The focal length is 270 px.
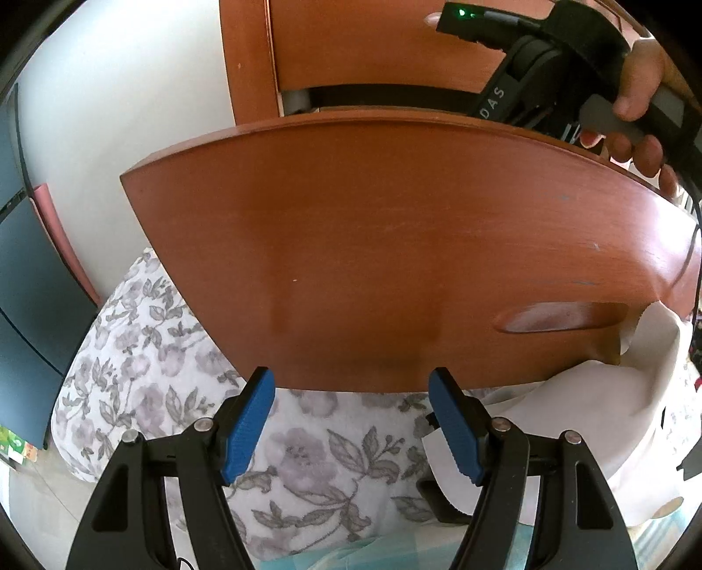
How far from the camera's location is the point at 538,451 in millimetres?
62

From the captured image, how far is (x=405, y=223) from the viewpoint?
0.240 ft

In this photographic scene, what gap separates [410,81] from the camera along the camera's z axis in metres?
0.17

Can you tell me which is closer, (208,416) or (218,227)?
(218,227)

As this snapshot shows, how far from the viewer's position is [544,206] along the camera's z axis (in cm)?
6.0

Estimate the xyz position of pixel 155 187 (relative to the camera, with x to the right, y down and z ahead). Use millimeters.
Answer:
(-60, -35, 62)

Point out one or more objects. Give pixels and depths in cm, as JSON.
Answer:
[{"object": "flowered bedcover", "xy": [154, 351], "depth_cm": 31.8}]

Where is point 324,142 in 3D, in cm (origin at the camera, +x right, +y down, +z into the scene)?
(-0.6, -3.7, 5.4)

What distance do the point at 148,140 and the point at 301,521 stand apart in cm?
92.4

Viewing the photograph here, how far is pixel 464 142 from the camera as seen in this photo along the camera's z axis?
5.1 centimetres

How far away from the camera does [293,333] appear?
124mm

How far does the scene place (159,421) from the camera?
0.25 meters

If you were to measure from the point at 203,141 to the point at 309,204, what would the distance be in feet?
0.12

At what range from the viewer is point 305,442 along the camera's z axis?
0.801ft

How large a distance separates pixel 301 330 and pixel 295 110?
250 mm

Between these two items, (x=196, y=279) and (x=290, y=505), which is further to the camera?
(x=290, y=505)

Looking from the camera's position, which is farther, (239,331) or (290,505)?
(290,505)

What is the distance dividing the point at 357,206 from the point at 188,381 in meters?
0.33
